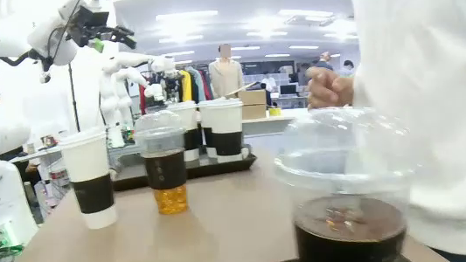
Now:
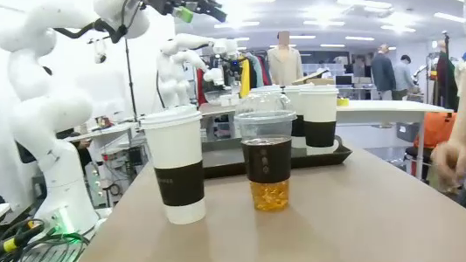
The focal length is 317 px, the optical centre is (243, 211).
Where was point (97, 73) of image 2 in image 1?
[43, 93]
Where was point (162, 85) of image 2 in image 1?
[103, 102]
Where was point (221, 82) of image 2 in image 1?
[161, 97]
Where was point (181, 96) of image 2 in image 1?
[123, 112]
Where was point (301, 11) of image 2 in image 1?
[243, 23]
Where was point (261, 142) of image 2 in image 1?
[155, 155]
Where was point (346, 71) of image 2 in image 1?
[291, 80]
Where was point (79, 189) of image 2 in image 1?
[22, 206]
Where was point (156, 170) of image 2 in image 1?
[73, 183]
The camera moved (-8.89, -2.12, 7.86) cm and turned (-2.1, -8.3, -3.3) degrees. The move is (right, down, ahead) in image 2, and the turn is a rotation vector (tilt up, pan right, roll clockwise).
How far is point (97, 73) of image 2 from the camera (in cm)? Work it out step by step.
In image 1: (43, 93)
Lens distortion: too large to triangulate
Depth by eye ≈ 213.4 cm
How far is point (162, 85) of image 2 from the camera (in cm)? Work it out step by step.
In image 1: (103, 102)
Lens distortion: too large to triangulate
Depth by eye ≈ 236.4 cm
